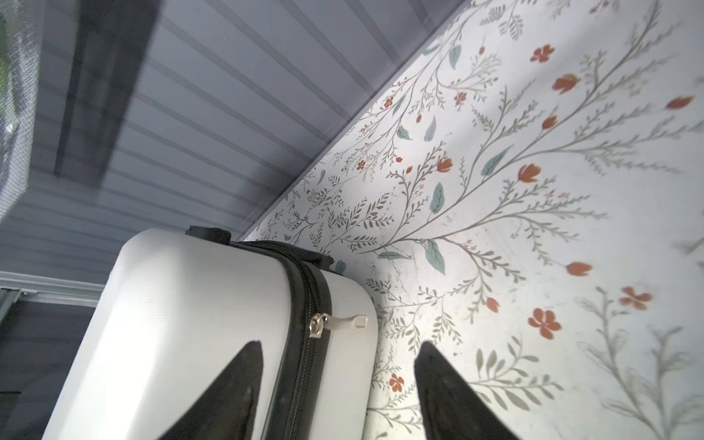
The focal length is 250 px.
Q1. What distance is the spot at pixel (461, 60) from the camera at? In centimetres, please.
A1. About 28.3 centimetres.

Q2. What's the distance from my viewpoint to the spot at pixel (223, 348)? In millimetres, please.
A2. About 148 millimetres.

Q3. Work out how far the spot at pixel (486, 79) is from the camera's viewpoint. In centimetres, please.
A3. About 25.3 centimetres.

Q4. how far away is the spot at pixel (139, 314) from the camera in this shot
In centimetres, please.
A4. About 14.6 centimetres.

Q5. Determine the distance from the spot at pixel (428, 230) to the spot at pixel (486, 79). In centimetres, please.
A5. About 15.8 centimetres.

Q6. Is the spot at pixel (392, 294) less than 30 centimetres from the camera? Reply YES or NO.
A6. YES.

